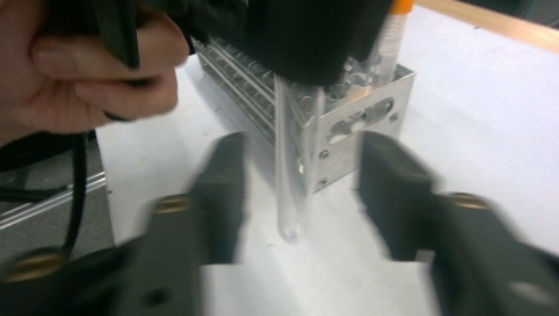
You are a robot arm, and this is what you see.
**Question:** Compute the depth of the spot at pixel (181, 202) in camera coordinates. (Unit: inches) Round it.
**Answer:** 3 inches.

**Question:** Depth estimate for the spot at pixel (472, 21), please. (Unit: inches) Round it.
**Answer:** 18 inches.

**Question:** Give me the range from the camera to the spot at pixel (394, 126). (Unit: inches) Round it.
**Answer:** 10 inches.

**Question:** Can you measure the spot at pixel (19, 238) to the spot at pixel (181, 202) in inches? Round it.
**Answer:** 54 inches.

**Question:** For this image, determine the depth of the spot at pixel (122, 110). (Unit: inches) Round it.
**Answer:** 6 inches.

